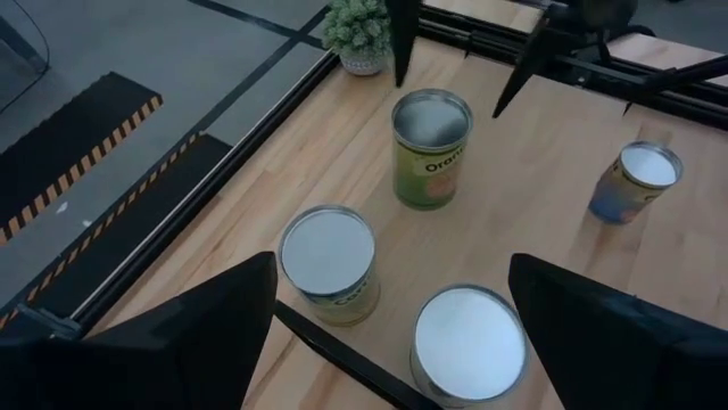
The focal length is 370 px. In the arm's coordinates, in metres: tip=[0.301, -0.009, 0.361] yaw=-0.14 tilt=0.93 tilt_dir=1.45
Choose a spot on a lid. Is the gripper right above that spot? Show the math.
Lid: pixel (327, 244)
Spot straight below the gripper: (389, 381)
Offset right in the picture ~ -0.041 m
Offset up in the picture ~ 0.078 m
Picture right, in the arm's axes = (cos(yaw), sin(yaw)) = (cos(-0.14), sin(-0.14)) = (0.990, -0.140)
Picture up, in the arm's axes = (-sin(yaw), cos(yaw)) = (0.140, 0.990)
Move = offset right * picture right + offset up * picture up = -0.041 * (0.990, -0.140) + 0.078 * (0.140, 0.990) = (-0.030, 0.083) m
Goal = tip + move = (0.301, -0.009) + (-0.030, 0.083) = (0.271, 0.074) m
Length of the move = sqrt((-0.030)**2 + 0.083**2) = 0.088 m
Lined up (within 0.02 m)? 0.088 >= 0.02, so no
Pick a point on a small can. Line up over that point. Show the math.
Small can: pixel (430, 113)
Spot straight below the gripper: (389, 381)
Offset right in the picture ~ 0.040 m
Offset up in the picture ~ 0.187 m
Picture right, in the arm's axes = (cos(yaw), sin(yaw)) = (cos(-0.14), sin(-0.14)) = (0.990, -0.140)
Picture up, in the arm's axes = (-sin(yaw), cos(yaw)) = (0.140, 0.990)
Move = offset right * picture right + offset up * picture up = 0.040 * (0.990, -0.140) + 0.187 * (0.140, 0.990) = (0.066, 0.180) m
Goal = tip + move = (0.301, -0.009) + (0.066, 0.180) = (0.367, 0.171) m
Length of the move = sqrt(0.066**2 + 0.180**2) = 0.192 m
Lined up to begin with (within 0.02 m)? 0.192 >= 0.02, so no
